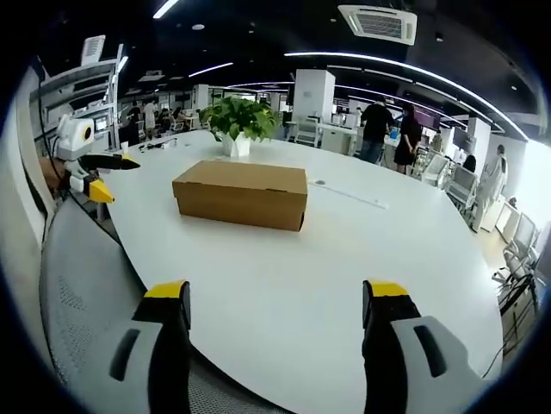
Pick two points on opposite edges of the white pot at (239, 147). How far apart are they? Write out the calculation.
Actual size ≈ 13.8 cm
Edges: (222, 144), (250, 144)
Apparent size = 250 - 222 = 28 px
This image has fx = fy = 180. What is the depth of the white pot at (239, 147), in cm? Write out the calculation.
Depth = focal length × actual size / apparent size = 180 × 13.8 / 28 = 88.7 cm
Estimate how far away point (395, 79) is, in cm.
347.2
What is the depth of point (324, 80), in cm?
455.0
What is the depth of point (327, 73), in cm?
447.6
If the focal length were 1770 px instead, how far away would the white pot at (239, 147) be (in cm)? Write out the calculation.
Depth = focal length × actual size / apparent size = 1770 × 13.8 / 28 = 872.4 cm
